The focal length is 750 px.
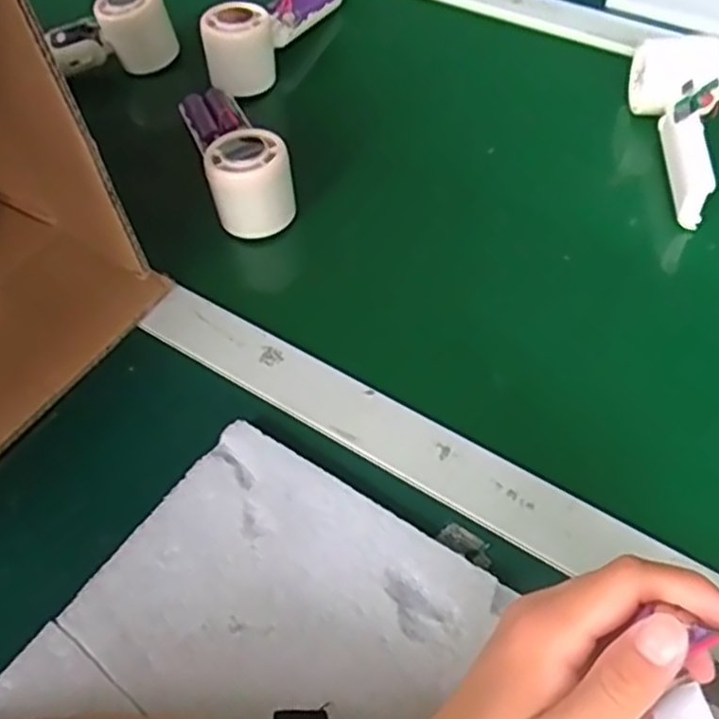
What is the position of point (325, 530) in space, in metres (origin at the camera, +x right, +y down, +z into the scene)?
(-0.017, 0.088, 0.382)

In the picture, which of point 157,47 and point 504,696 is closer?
point 504,696

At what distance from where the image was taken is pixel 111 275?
1.659ft

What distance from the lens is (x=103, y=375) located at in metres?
0.463

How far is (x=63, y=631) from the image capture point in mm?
357

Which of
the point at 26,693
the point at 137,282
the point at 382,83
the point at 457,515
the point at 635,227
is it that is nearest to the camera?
the point at 26,693

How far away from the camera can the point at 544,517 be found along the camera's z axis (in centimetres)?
39.4

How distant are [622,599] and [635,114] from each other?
45.5 centimetres

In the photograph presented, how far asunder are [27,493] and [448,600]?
237 millimetres

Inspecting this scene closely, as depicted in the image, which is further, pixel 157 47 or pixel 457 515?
pixel 157 47

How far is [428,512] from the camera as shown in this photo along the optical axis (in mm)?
396

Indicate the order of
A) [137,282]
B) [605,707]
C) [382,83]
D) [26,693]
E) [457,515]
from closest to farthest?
[605,707] < [26,693] < [457,515] < [137,282] < [382,83]

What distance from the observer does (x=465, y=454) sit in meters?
0.415

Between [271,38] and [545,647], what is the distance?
21.23 inches

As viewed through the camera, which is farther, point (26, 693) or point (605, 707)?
point (26, 693)

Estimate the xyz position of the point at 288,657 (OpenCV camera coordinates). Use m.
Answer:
(-0.034, 0.140, 0.346)

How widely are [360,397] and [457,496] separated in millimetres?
82

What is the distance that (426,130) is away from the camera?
680mm

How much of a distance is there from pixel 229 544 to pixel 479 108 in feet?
1.563

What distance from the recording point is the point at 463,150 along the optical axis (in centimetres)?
69.8

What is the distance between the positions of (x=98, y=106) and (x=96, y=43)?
2.26 inches

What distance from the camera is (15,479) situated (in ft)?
1.369

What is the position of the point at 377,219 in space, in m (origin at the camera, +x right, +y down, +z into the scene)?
(0.016, -0.130, 0.698)
